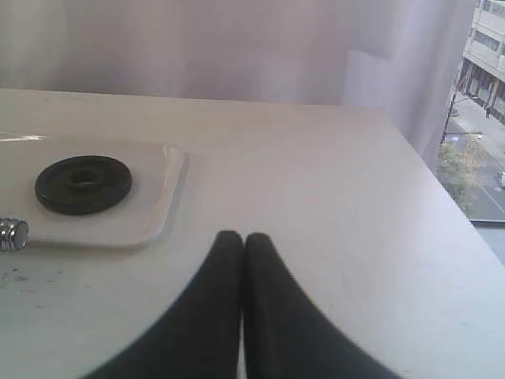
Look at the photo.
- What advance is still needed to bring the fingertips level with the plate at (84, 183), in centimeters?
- 33.7 cm.
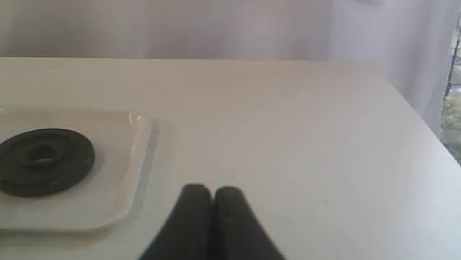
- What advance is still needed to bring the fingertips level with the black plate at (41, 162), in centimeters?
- 32.5 cm.
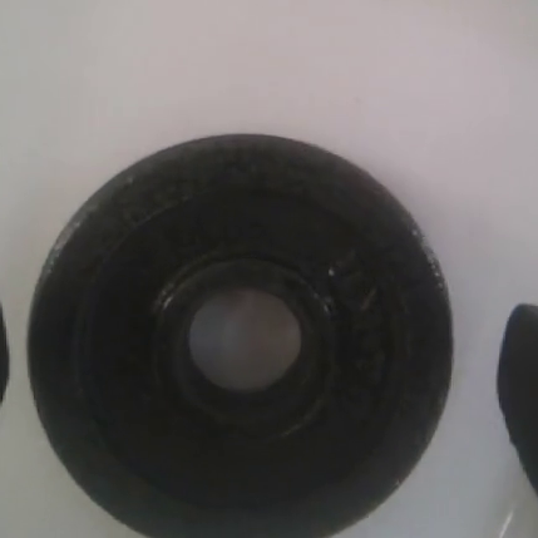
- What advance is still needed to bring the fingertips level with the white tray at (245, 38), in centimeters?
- 6.2 cm.
